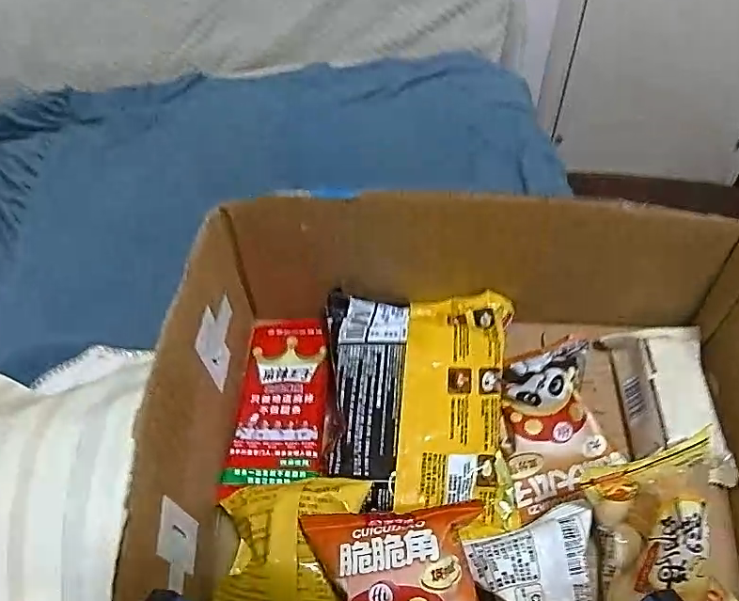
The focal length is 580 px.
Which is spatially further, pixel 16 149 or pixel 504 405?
pixel 16 149

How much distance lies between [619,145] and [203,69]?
4.782ft

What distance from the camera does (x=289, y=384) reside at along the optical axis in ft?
1.175

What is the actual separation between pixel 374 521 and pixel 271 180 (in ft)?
3.489

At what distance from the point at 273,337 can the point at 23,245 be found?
3.096 ft

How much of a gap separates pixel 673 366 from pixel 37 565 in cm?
41.7

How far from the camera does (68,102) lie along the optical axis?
148.3 cm

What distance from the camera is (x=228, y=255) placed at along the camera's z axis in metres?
0.353

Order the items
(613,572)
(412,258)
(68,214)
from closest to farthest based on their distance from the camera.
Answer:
(613,572) → (412,258) → (68,214)

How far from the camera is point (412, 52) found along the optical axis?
65.64 inches

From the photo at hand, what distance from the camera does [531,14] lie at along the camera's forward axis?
1.619m

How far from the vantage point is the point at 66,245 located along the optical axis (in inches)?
41.62

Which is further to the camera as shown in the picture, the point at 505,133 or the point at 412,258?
the point at 505,133

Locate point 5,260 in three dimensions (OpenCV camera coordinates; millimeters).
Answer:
(-732, -123, 1014)

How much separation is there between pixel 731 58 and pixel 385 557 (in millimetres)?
2119

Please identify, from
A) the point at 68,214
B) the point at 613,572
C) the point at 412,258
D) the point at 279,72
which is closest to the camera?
the point at 613,572

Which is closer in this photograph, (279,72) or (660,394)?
(660,394)

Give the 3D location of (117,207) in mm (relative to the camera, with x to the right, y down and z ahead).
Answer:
(-529, -219, 1144)

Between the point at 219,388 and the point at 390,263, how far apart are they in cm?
12.9

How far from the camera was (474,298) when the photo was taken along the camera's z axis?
37.7cm

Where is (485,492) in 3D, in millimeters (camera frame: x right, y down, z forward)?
(61, 100, 288)

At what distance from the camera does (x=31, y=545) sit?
0.288 meters

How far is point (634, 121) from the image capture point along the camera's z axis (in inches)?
75.00
